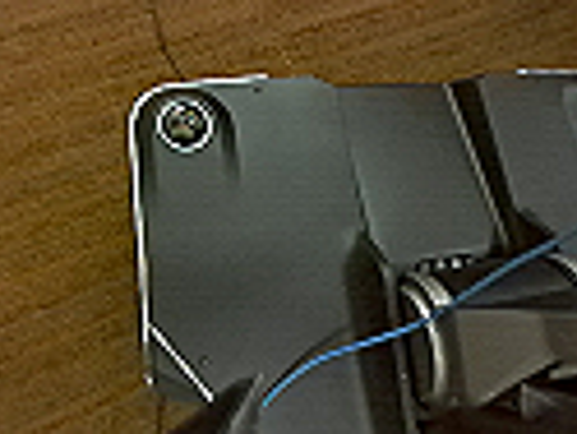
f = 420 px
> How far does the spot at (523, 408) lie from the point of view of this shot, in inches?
11.5 inches
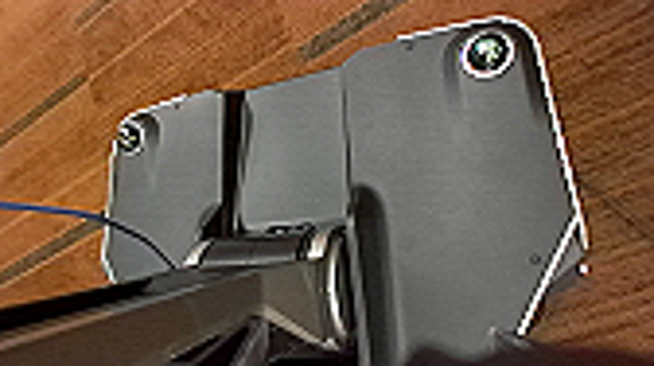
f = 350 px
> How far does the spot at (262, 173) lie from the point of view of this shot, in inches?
20.6 inches
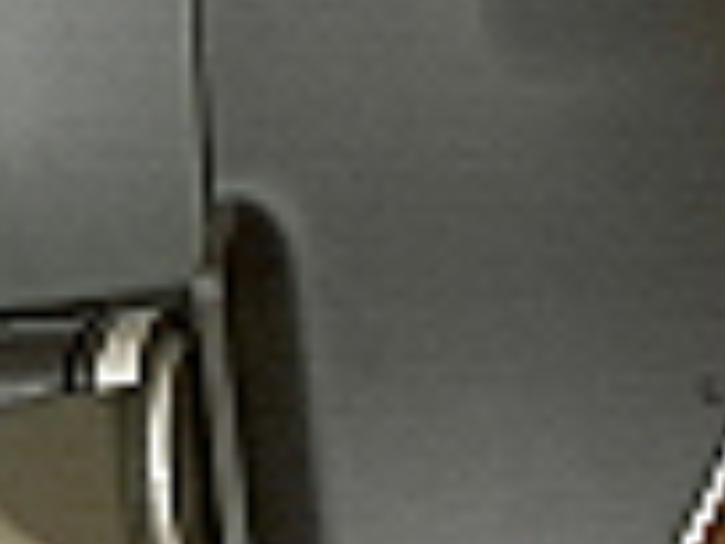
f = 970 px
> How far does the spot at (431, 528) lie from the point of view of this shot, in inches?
15.9 inches
